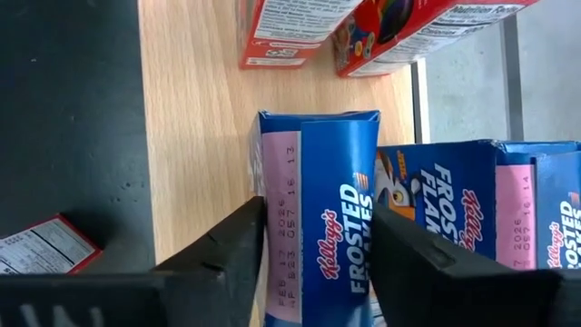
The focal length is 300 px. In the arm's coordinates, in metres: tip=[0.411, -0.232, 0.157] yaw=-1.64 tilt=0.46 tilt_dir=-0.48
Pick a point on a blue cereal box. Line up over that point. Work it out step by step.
Blue cereal box: pixel (313, 150)
Going straight down, the gripper lands at: (317, 212)
Gap right in the image ≈ -0.009 m
Gap up in the image ≈ 0.020 m
Image right, in the arm's axes = (cos(yaw), sin(yaw)) = (cos(-1.64), sin(-1.64)) = (-0.069, -0.998)
Image up, in the arm's axes = (-sin(yaw), cos(yaw)) = (0.998, -0.069)
Move = gap right × image right + gap up × image up = -0.009 × (-0.069, -0.998) + 0.020 × (0.998, -0.069) = (0.021, 0.008) m
Target = tip + move = (0.411, -0.232) + (0.021, 0.008) = (0.432, -0.224) m
Distance to move = √(0.021² + 0.008²) = 0.022 m
Lined up before moving (within 0.02 m)? 0.022 ≥ 0.02, so no
